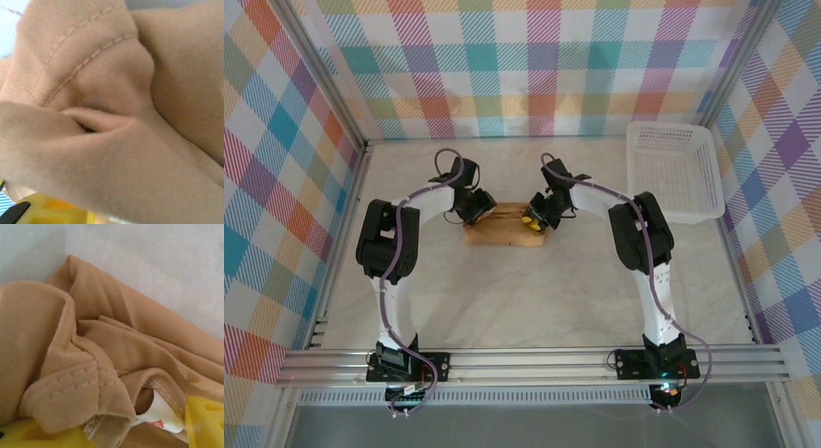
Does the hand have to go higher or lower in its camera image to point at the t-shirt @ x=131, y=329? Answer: Up
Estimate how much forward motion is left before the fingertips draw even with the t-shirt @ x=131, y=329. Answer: 0.4 inches
